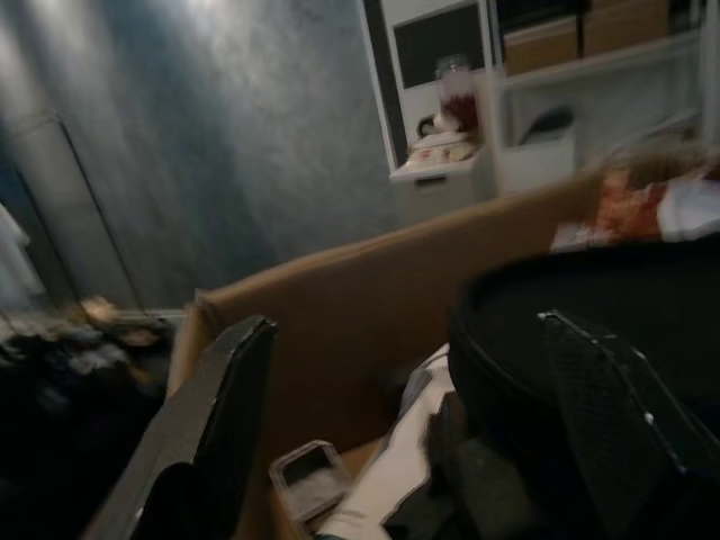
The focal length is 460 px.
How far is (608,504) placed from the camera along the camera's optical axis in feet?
0.27

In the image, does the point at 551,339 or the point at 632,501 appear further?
the point at 551,339

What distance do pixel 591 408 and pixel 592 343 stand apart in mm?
13

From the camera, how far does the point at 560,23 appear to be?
4.050 feet

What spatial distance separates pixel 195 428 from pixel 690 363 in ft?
0.34

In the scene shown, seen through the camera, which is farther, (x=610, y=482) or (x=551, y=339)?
(x=551, y=339)

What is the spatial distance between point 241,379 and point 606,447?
0.07 m

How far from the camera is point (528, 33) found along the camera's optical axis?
1.26 metres

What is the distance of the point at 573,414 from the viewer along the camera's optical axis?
9.3 centimetres

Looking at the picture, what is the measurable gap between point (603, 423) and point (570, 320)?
0.082 ft

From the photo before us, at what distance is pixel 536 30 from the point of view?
49.45 inches

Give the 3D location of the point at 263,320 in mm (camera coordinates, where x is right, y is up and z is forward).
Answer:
(-23, -11, 104)

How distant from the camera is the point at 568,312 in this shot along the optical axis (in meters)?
0.10

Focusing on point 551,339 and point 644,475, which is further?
point 551,339

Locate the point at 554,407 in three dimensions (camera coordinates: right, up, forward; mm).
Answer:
(43, -31, 103)

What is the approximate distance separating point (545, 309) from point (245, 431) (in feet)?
0.33

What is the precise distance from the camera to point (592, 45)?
1.23m

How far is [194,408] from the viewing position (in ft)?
0.24

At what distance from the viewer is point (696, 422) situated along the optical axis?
2.83 inches

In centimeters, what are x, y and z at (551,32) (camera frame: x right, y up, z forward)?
(51.2, 64.6, 124.3)
